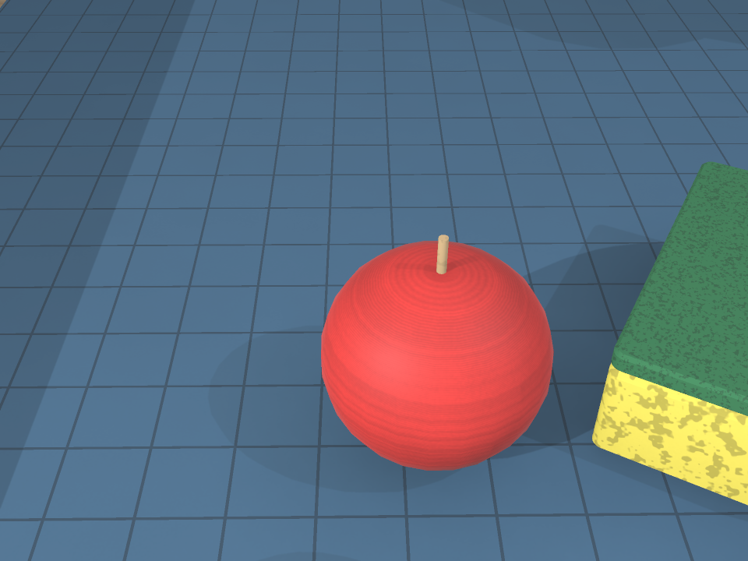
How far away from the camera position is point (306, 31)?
46.2 centimetres

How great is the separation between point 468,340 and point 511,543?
57mm

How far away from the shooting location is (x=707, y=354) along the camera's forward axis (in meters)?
0.219

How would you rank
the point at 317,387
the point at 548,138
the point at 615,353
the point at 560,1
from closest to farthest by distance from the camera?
the point at 615,353
the point at 317,387
the point at 548,138
the point at 560,1

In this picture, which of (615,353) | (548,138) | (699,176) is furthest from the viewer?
(548,138)

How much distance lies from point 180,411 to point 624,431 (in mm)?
126

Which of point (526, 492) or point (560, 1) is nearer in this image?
point (526, 492)

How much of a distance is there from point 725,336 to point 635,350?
0.025 m

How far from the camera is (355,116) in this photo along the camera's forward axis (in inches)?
15.36

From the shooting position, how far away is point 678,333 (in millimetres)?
225

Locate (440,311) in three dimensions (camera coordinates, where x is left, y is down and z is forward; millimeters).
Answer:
(-16, 7, 205)

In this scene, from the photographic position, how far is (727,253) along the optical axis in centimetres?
25.1

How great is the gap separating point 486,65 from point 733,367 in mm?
253

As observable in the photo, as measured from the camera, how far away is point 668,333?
0.738 feet

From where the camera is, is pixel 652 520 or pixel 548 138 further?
pixel 548 138

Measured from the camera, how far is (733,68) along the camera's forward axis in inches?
16.91

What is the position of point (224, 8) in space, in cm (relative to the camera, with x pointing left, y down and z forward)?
(8.4, -15.2, 48.5)

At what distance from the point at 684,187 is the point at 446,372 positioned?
19.0 centimetres

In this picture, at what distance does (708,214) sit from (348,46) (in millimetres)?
238

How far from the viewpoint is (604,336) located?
27.8 centimetres

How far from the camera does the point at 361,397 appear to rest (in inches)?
8.26

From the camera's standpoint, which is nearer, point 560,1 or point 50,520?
point 50,520

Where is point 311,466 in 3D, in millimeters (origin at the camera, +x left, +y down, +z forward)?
(17, 51, 238)
